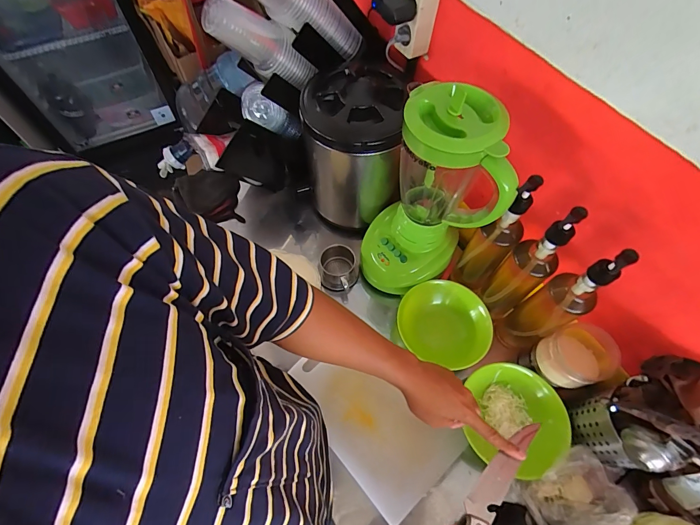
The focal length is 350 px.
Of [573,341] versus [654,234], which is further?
[573,341]

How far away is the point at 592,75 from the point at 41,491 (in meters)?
0.609

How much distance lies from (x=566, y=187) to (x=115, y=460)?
2.008 feet

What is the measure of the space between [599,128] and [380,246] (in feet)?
1.274

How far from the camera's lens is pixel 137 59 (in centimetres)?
133.7

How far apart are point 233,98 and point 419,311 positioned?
23.13 inches

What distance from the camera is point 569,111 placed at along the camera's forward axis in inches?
19.14

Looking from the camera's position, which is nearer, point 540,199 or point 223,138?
point 540,199

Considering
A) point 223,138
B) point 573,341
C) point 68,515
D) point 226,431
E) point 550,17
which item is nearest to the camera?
point 68,515

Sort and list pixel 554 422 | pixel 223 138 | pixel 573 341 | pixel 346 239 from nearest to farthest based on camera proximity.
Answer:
pixel 554 422 → pixel 573 341 → pixel 223 138 → pixel 346 239

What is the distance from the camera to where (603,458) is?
535 millimetres

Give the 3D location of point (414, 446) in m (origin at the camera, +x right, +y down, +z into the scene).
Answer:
(0.108, 0.313, 0.589)

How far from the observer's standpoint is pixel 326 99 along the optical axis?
2.073 feet

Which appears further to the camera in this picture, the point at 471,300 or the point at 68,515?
the point at 471,300

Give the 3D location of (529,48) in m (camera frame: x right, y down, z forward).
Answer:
(0.243, -0.291, 0.489)

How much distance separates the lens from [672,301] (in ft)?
1.539

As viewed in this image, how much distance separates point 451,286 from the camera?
0.689m

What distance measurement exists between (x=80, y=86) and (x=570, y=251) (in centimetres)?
174.9

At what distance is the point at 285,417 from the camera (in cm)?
30.3

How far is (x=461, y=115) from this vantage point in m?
0.472

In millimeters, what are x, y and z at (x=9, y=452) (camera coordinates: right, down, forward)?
(-141, 79, 137)

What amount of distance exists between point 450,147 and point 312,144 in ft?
1.197

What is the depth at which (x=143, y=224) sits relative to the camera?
220mm
